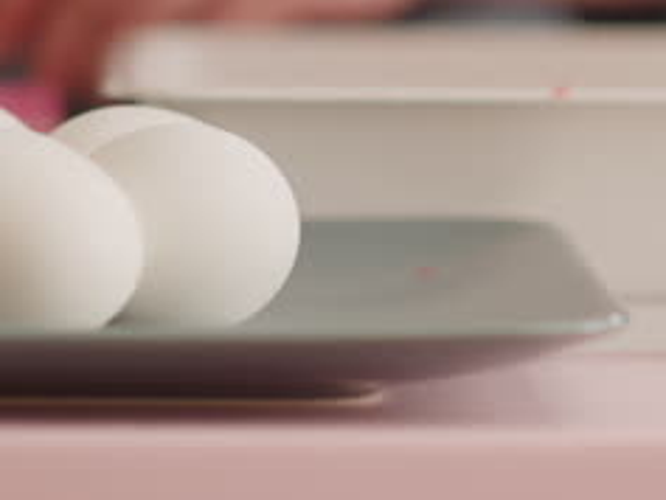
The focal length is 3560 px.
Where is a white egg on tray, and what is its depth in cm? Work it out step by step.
Position in the image: (203, 223)
Endpoints: (167, 125), (240, 321)
Span in the image = √((240 - 167)² + (321 - 125)²) = 209 px
Real span ≈ 4.5 cm
Distance = focal length · real span / span in the image = 3560 · 4.5 / 209 = 76.7 cm
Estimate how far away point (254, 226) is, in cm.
76.4
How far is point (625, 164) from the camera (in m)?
0.836
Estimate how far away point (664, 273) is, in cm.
83.3
